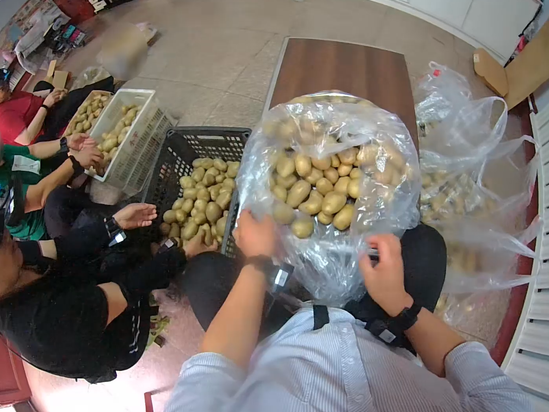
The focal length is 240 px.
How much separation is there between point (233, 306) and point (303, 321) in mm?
175

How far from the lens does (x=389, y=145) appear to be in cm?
63.2

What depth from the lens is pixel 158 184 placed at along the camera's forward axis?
0.828 m

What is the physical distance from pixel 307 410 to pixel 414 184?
1.808 feet

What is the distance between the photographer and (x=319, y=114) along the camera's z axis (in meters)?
0.534

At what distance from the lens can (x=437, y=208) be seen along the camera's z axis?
78.4 cm

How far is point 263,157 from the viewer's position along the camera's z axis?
0.616 m

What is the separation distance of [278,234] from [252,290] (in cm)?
20.0

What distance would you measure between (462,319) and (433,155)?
2.432 feet

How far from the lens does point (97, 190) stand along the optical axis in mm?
1091

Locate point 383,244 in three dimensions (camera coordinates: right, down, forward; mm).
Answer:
(195, 66, 398)

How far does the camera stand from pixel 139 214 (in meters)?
0.684

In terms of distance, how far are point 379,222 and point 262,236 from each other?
26.8 cm

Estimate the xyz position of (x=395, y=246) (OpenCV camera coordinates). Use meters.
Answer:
(0.223, 0.072, 0.401)

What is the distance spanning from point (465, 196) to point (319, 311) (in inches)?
28.02

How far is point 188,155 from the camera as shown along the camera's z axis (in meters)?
0.985

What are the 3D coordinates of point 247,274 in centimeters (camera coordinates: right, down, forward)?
(-5.3, 13.4, 46.2)

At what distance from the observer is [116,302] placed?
17.58 inches
